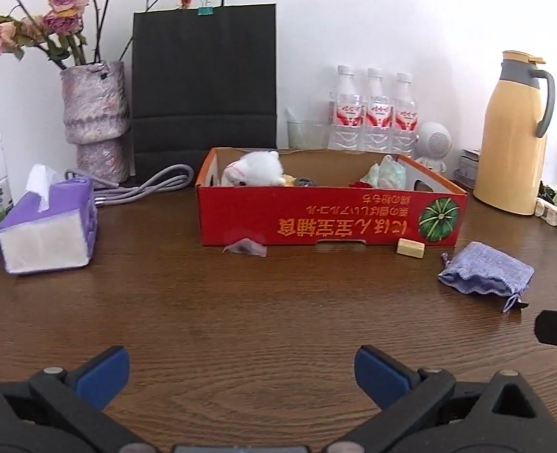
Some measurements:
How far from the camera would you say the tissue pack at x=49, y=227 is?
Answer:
That's 30.5 cm.
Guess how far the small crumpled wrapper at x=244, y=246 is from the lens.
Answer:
Close to 38.1 cm.
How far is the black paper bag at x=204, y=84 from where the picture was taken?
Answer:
Somewhere near 55.8 cm.
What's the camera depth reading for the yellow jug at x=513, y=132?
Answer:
Roughly 53.5 cm from the viewpoint.
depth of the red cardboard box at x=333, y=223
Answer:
I'd estimate 39.3 cm.
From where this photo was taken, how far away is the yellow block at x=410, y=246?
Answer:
Close to 38.7 cm.
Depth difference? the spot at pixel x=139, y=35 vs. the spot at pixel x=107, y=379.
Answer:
The spot at pixel x=139, y=35 sits 41.3 cm further back.
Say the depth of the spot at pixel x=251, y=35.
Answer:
53.2 cm, roughly.
